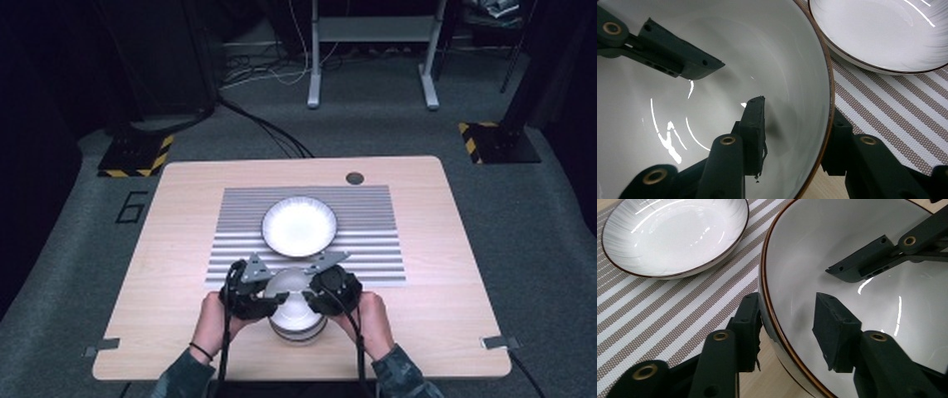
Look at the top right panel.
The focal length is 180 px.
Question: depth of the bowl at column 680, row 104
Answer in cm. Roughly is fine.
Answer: 18 cm

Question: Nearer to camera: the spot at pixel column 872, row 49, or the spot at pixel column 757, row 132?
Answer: the spot at pixel column 757, row 132

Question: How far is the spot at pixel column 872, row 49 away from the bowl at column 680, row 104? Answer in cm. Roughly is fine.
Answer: 23 cm

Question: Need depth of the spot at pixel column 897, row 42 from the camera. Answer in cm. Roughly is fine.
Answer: 22 cm

